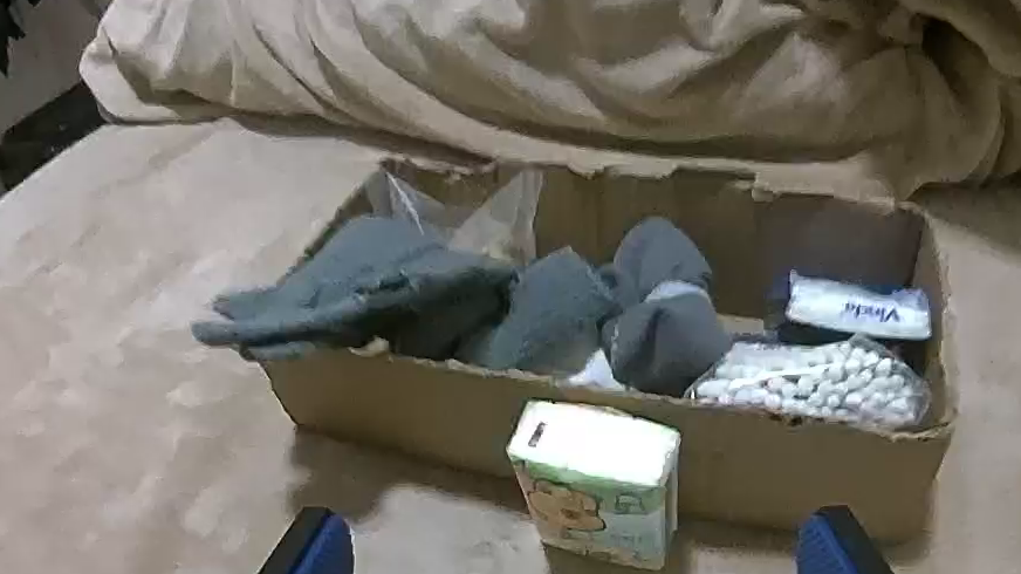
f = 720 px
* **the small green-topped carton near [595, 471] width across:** 0.05 m
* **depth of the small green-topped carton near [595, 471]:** 0.20 m
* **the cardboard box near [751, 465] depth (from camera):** 0.22 m
